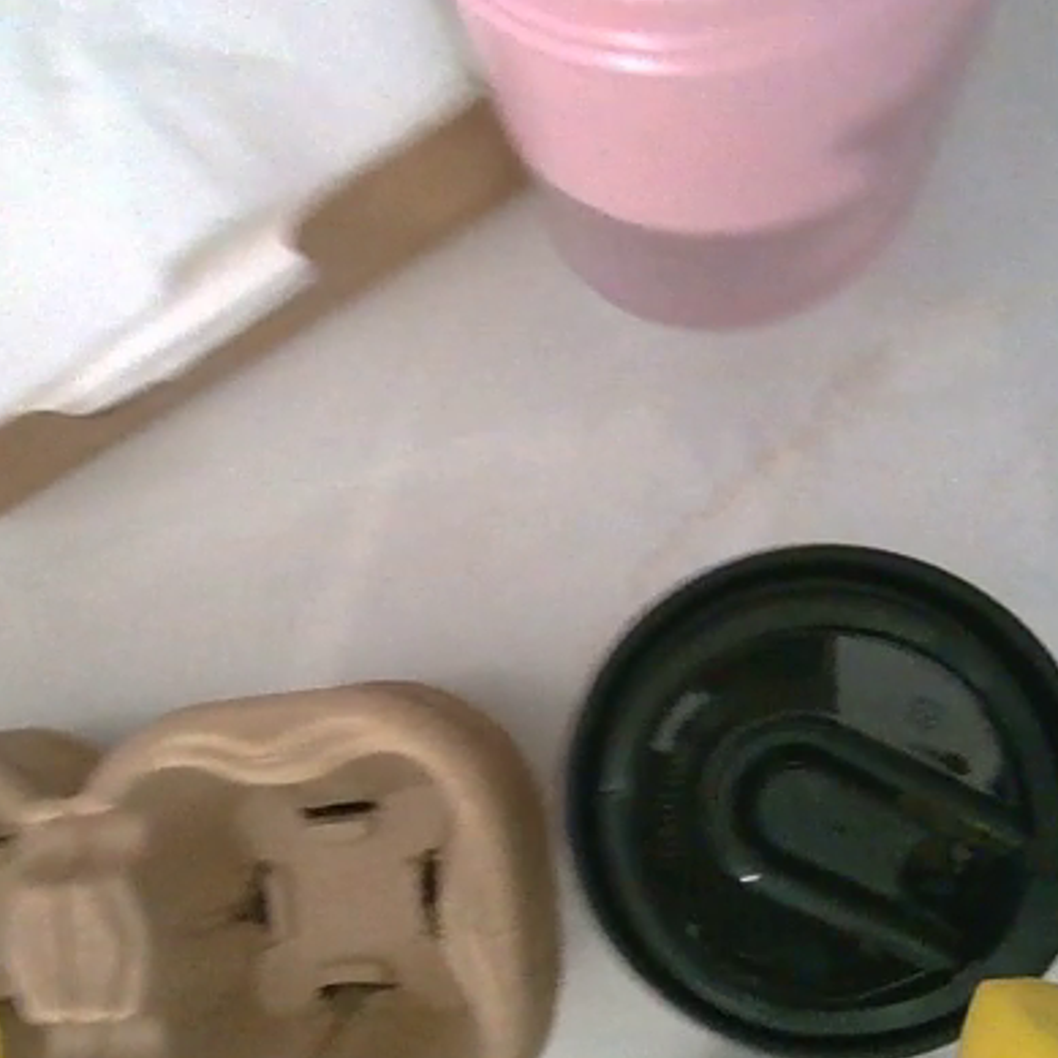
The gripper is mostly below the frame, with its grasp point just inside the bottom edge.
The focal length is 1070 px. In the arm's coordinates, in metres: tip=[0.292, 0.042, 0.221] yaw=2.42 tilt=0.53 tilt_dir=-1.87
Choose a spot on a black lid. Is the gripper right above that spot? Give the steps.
Black lid: pixel (836, 790)
Spot straight below the gripper: (602, 844)
Gap right in the image ≈ 0.038 m
Gap up in the image ≈ 0.012 m
Image right, in the arm's axes = (cos(yaw), sin(yaw)) = (cos(2.42), sin(2.42)) = (-0.751, 0.661)
Image up, in the arm's axes = (-sin(yaw), cos(yaw)) = (-0.661, -0.751)
Move = gap right · image right + gap up · image up = 0.038 · (-0.751, 0.661) + 0.012 · (-0.661, -0.751) = (-0.036, 0.016) m
New position = tip + move = (0.292, 0.042) + (-0.036, 0.016) = (0.256, 0.058) m
Distance to move = √((-0.036)² + 0.016²) = 0.039 m
Lined up (within 0.02 m)? 0.039 ≥ 0.02, so no
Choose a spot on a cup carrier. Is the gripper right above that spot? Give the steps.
Cup carrier: pixel (227, 917)
Spot straight below the gripper: (602, 844)
Gap right in the image ≈ -0.101 m
Gap up in the image ≈ -0.033 m
Image right, in the arm's axes = (cos(yaw), sin(yaw)) = (cos(2.42), sin(2.42)) = (-0.751, 0.661)
Image up, in the arm's axes = (-sin(yaw), cos(yaw)) = (-0.661, -0.751)
Move = gap right · image right + gap up · image up = -0.101 · (-0.751, 0.661) + (-0.033) · (-0.661, -0.751) = (0.098, -0.042) m
New position = tip + move = (0.292, 0.042) + (0.098, -0.042) = (0.390, 0.000) m
Distance to move = √(0.098² + (-0.042)²) = 0.107 m
Lined up (within 0.02 m)? 0.107 ≥ 0.02, so no
